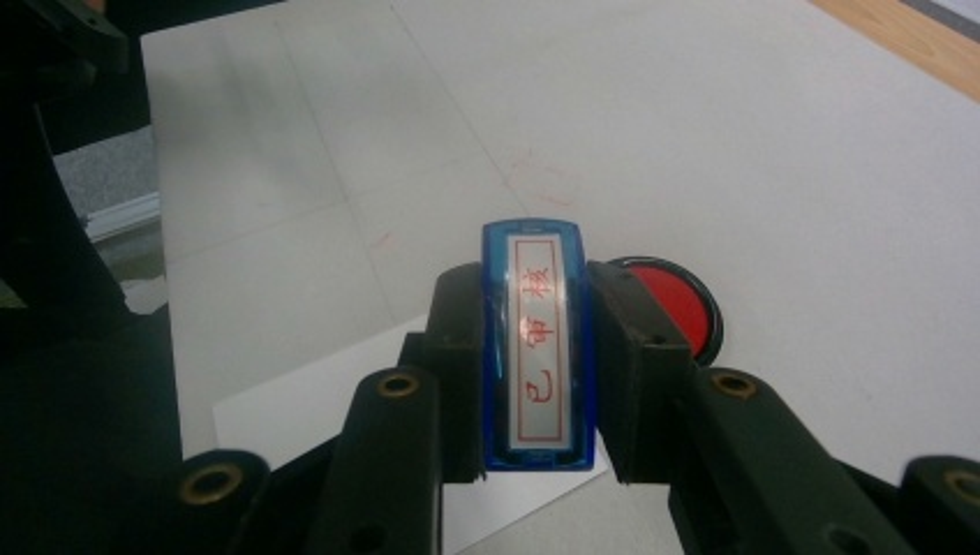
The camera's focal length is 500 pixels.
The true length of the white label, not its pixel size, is 4.1 centimetres.
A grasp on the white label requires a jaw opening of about 1.0 centimetres.
